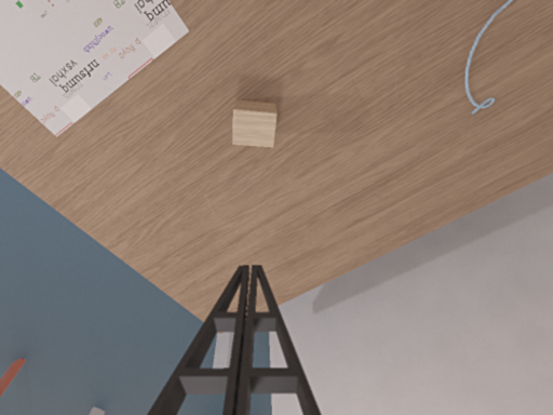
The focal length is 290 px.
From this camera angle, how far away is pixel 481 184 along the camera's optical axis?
0.421m

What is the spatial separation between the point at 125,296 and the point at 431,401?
1.645 m

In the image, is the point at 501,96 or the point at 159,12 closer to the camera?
the point at 159,12

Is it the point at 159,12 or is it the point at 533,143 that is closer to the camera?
the point at 159,12

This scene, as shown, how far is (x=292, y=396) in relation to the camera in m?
0.612

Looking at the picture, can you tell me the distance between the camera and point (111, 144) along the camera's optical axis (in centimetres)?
36.1

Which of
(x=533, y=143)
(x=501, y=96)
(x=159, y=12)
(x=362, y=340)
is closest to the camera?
(x=159, y=12)

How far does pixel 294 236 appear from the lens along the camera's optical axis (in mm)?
454

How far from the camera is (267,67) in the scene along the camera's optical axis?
12.77 inches

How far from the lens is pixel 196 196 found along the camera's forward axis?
0.406 meters

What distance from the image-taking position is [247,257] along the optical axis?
47.2 cm

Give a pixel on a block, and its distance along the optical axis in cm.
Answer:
(254, 123), 30.9 cm

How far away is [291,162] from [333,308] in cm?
46.6

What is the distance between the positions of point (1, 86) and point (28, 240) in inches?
57.34

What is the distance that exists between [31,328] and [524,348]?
7.717 ft

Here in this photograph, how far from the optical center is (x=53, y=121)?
0.342 meters

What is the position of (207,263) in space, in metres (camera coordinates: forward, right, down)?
(0.474, -0.114, 0.092)

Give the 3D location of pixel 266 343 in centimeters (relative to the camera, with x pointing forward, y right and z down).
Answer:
(196.2, -7.0, 93.0)
